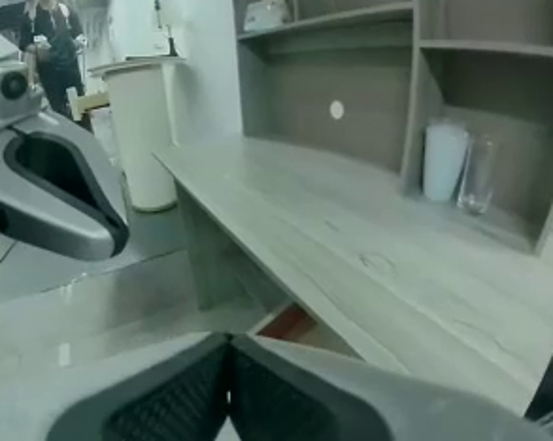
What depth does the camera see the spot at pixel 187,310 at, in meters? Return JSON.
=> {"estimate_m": 1.192}
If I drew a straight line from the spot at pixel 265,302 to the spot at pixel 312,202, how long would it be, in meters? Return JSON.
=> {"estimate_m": 0.483}
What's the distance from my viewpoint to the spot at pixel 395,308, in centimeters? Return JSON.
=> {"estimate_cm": 30.1}
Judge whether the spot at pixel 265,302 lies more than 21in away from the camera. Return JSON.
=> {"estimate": true}
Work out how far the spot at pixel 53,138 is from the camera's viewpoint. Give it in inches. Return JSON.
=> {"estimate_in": 5.6}
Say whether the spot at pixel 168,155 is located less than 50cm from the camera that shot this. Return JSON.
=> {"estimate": false}
